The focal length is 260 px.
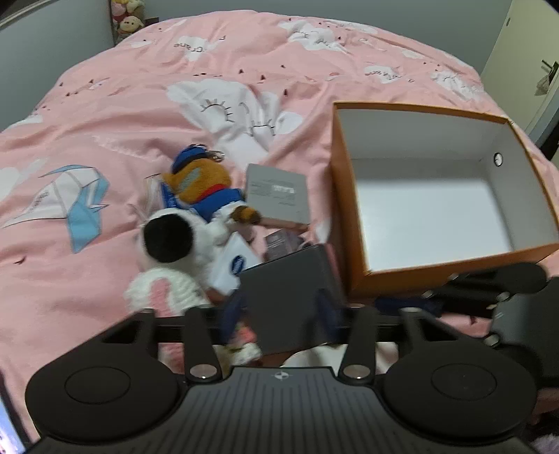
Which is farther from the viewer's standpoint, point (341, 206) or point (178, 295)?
point (341, 206)

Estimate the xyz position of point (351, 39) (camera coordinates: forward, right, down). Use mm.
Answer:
(757, 263, -731)

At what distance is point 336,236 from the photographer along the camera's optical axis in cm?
32.5

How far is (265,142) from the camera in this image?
394 millimetres

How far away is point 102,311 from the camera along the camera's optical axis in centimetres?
15.8

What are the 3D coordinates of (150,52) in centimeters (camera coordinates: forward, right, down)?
(50.6, -35.1, -48.4)

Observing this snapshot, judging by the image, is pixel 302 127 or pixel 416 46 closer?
pixel 302 127

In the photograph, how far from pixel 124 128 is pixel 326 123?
0.310 metres

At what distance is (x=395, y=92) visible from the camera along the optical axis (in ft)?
1.409

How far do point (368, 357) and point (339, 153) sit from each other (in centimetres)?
27.5

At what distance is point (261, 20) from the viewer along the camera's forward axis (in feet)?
1.923

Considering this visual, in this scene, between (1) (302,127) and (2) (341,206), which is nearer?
(2) (341,206)

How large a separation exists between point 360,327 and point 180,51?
725 millimetres

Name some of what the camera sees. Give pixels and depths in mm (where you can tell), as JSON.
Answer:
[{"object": "small purple pack", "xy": [279, 242], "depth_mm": 271}, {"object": "dark grey box", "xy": [289, 297]}, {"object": "open orange box", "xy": [344, 195]}, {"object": "flat grey box", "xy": [279, 195], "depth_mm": 327}]

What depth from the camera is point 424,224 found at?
0.341 m

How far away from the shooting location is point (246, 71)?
50.6 centimetres

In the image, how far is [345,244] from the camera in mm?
304

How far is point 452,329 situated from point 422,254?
11.24 inches
